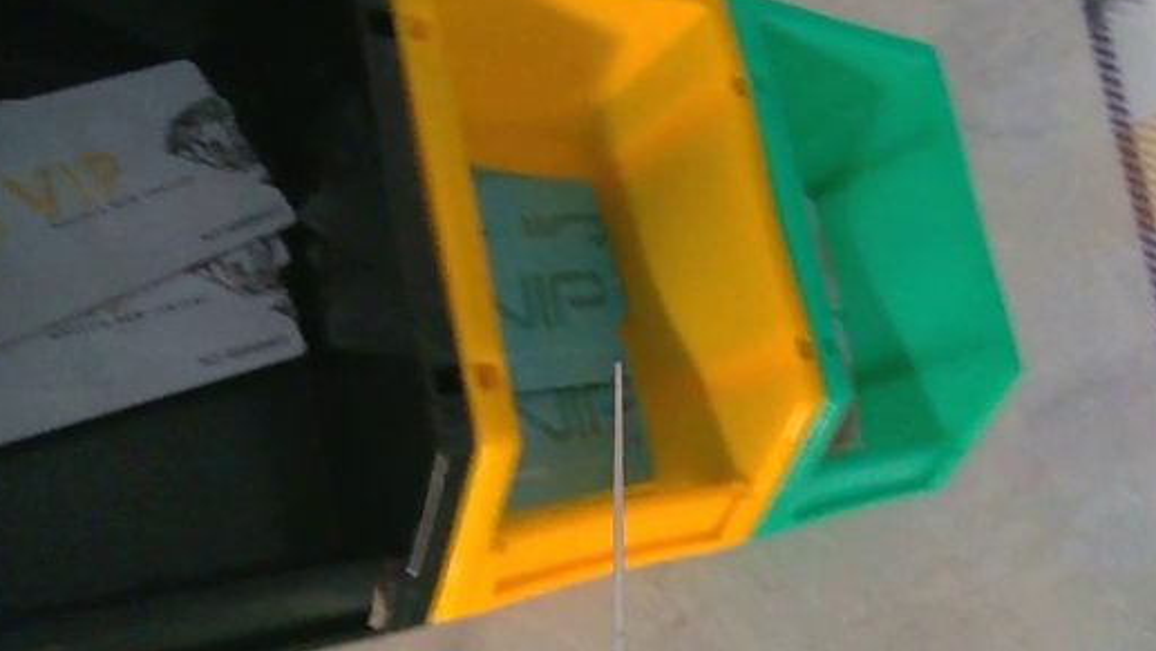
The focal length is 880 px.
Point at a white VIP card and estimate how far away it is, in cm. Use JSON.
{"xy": [59, 202], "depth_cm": 21.8}
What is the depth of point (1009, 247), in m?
0.517
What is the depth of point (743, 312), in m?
0.284
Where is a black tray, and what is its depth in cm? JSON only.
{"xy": [209, 529], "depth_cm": 23.1}
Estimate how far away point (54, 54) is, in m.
0.226
